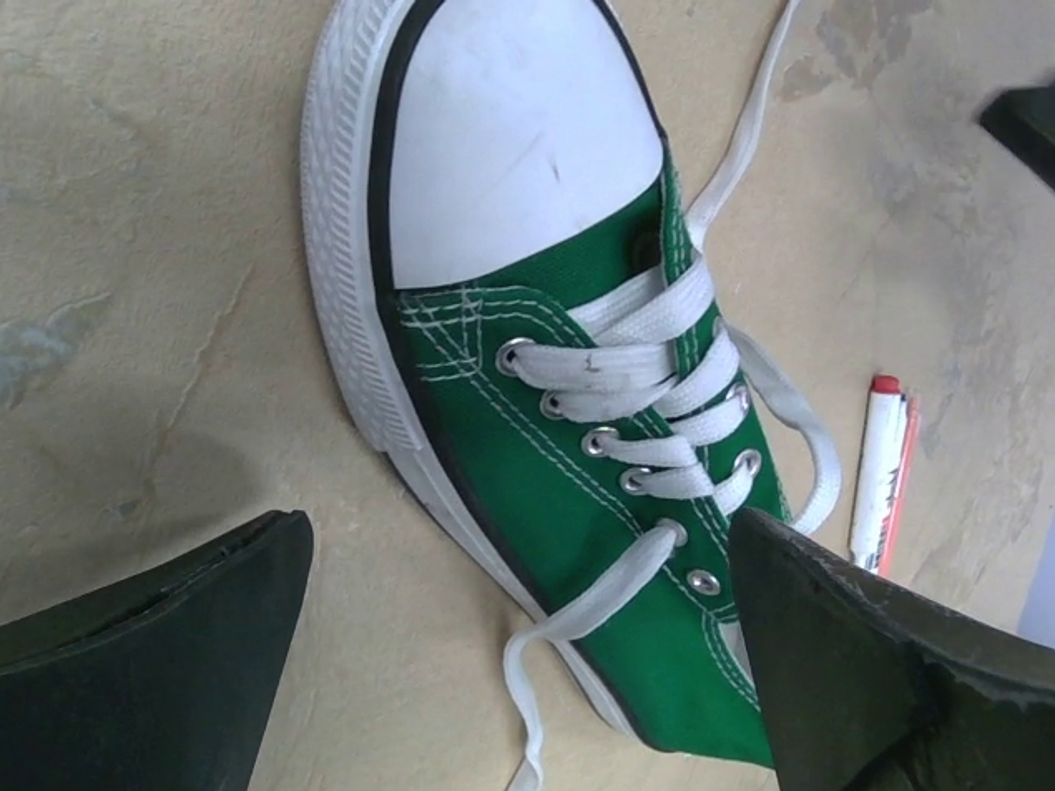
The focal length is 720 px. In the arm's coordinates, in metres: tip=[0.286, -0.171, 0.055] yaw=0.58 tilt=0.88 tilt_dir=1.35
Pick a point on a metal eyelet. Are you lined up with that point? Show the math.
Metal eyelet: at (505, 356)
Where the gripper would land, going straight down: (462, 498)
Offset right in the picture ≈ 0.003 m
Offset up in the picture ≈ 0.034 m
Picture right, in the arm's axes = (cos(yaw), sin(yaw)) = (cos(0.58), sin(0.58)) = (0.836, 0.548)
Picture up, in the arm's axes = (-sin(yaw), cos(yaw)) = (-0.548, 0.836)
Move = offset right × picture right + offset up × picture up = 0.003 × (0.836, 0.548) + 0.034 × (-0.548, 0.836) = (-0.016, 0.030) m
New position = tip + move = (0.286, -0.171) + (-0.016, 0.030) = (0.270, -0.141) m
Length of the move = √((-0.016)² + 0.030²) = 0.034 m
Lined up (within 0.02 m)? 0.034 ≥ 0.02, so no
